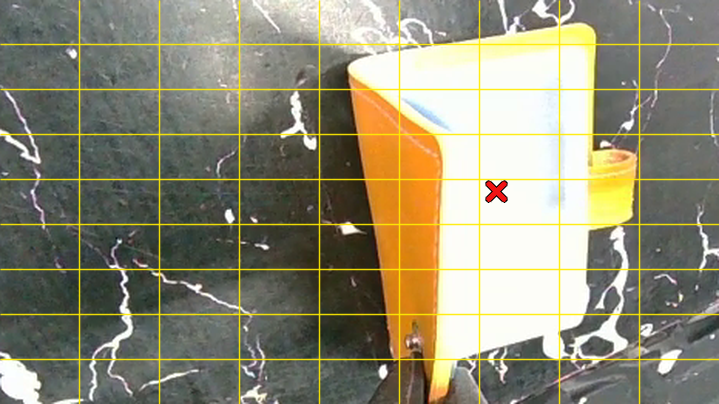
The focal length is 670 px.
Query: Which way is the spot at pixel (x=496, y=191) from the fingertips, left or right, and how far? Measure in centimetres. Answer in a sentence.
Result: Seen from the wrist camera, the spot at pixel (x=496, y=191) is offset from the fingertips by 2cm right.
